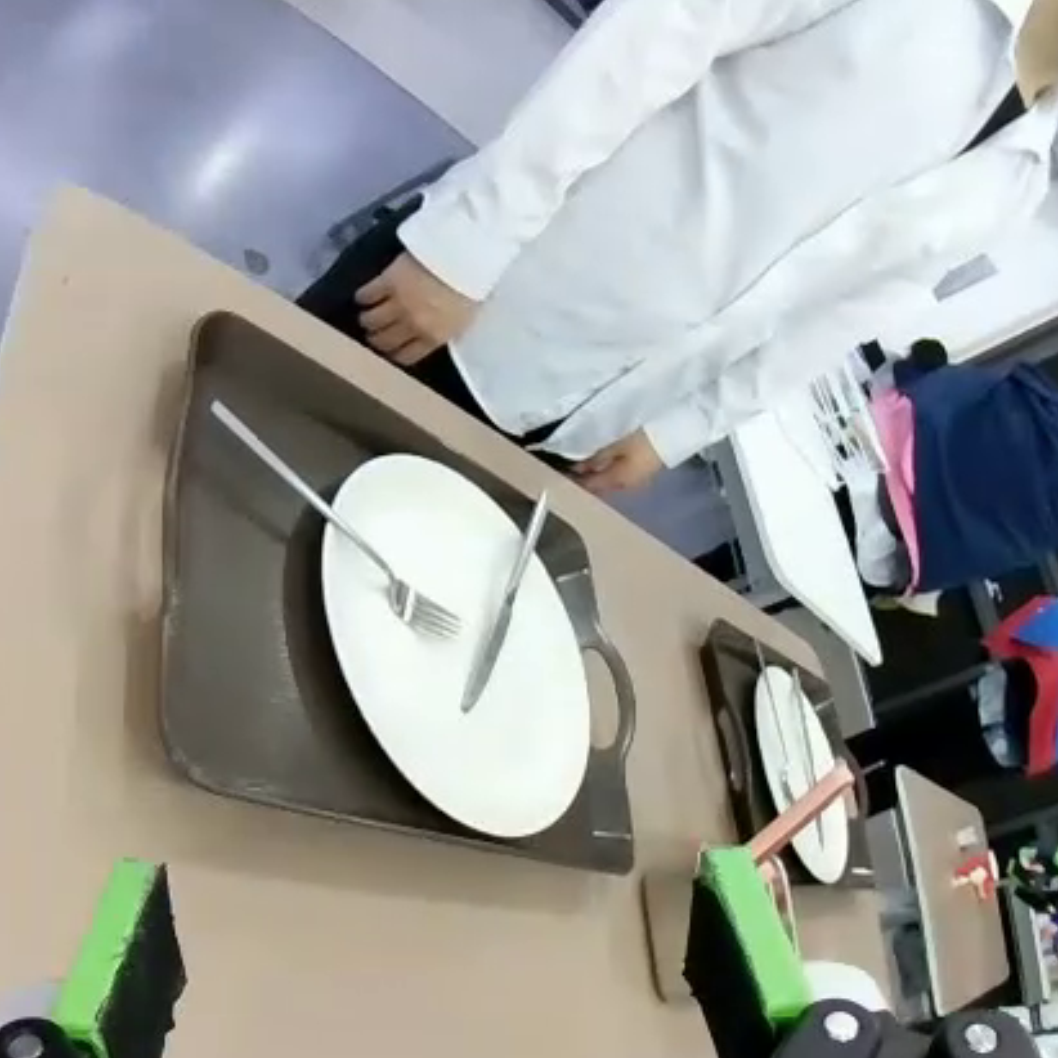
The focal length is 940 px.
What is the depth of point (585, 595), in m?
0.723
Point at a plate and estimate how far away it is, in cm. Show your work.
Location: (500, 765)
Edges: (378, 460), (534, 833)
Size in the image = sqrt((534 - 378)**2 + (833 - 460)**2) = 404 px
Actual size ~ 25.2 cm
Depth = focal length * actual size / size in the image = 940 * 25.2 / 404 = 58.6 cm
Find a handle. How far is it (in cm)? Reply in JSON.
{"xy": [220, 410], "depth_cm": 48.0}
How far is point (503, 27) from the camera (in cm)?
328.5
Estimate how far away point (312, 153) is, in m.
2.383
